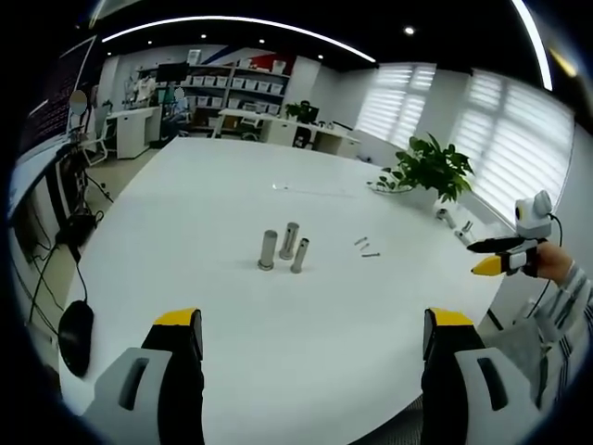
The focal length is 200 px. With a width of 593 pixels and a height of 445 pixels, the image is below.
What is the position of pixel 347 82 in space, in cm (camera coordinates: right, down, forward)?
(96.3, -364.8, 397.1)

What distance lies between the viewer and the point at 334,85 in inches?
170.41

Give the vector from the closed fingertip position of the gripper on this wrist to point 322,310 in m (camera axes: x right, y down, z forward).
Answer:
(0.015, 0.063, 0.154)

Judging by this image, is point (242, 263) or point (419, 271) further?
point (419, 271)

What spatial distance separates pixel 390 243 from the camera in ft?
1.592

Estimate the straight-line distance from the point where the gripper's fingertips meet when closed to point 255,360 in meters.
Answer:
0.132

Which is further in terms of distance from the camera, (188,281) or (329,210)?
(329,210)

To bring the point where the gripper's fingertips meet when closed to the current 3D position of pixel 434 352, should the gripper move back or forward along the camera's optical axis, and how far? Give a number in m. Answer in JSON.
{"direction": "back", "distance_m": 0.053}

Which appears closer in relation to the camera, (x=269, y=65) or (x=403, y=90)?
(x=403, y=90)

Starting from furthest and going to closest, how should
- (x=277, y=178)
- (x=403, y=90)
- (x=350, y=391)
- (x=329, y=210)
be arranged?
(x=403, y=90), (x=277, y=178), (x=329, y=210), (x=350, y=391)

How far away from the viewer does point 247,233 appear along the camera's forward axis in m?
0.362

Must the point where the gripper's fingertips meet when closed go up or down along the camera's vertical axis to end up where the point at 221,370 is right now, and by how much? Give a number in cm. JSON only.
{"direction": "down", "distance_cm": 9.9}

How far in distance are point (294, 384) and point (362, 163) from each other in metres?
1.320

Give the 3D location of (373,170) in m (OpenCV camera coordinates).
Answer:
(0.420, -0.371, 1.212)

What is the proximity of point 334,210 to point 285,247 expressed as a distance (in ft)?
0.825

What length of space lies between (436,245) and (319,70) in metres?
5.321

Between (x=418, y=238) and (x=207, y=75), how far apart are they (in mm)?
5027

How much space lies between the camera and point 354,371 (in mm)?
196

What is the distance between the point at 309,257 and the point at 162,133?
13.697 ft

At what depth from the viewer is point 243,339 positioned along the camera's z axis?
0.650 feet

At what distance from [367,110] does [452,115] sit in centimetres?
200.3

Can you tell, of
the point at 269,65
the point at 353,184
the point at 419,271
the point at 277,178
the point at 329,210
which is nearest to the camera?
the point at 419,271

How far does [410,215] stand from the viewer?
718mm

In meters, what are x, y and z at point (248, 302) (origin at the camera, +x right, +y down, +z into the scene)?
(-0.083, 0.103, 0.245)

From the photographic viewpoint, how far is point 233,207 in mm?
420

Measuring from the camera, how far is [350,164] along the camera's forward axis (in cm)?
112.0

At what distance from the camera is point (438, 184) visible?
72.7 centimetres
